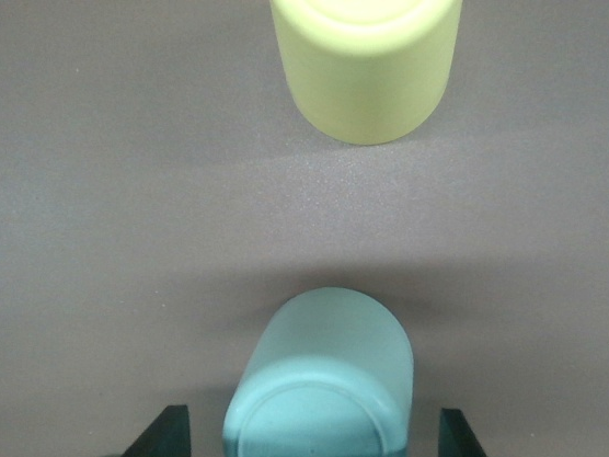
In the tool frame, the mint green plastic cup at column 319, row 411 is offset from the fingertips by 0 cm right, 2 cm up and 4 cm back.
